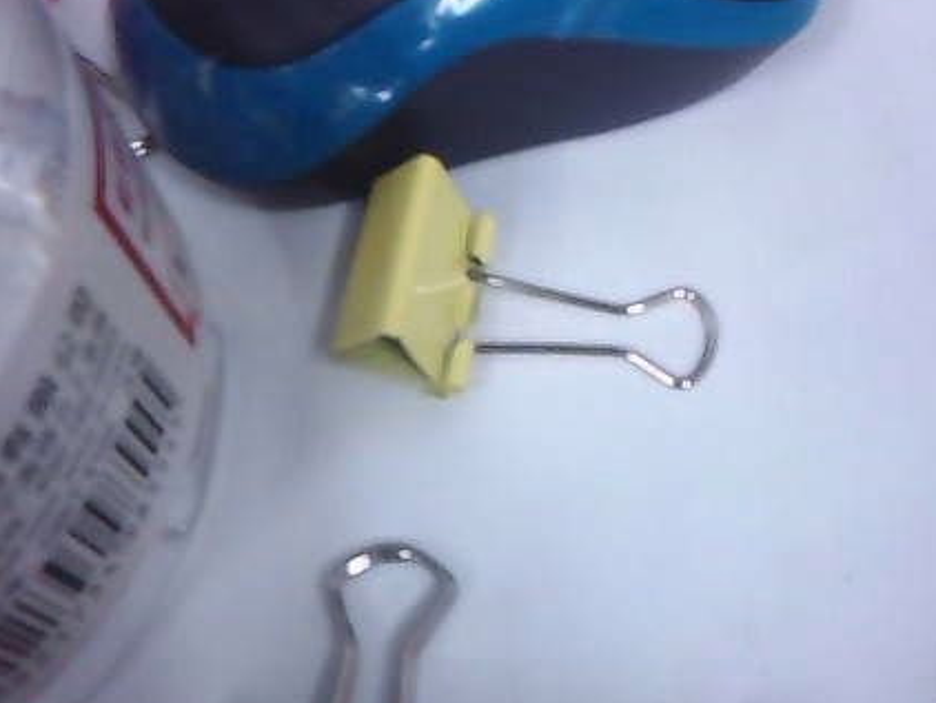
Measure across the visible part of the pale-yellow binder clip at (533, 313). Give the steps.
True size ≈ 4.8 cm
Endpoints: (357, 246), (699, 376)
Size in pixels = √((699 − 357)² + (376 − 246)²) = 366 px
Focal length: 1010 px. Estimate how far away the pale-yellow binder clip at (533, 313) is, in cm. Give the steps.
Depth = focal length × true size / size in pixels = 1010 × 4.8 / 366 = 13.2 cm
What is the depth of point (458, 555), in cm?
12.3
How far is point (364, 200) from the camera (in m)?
0.144
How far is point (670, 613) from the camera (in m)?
0.120
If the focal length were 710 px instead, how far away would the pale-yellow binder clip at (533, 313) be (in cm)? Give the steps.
Depth = focal length × true size / size in pixels = 710 × 4.8 / 366 = 9.3 cm
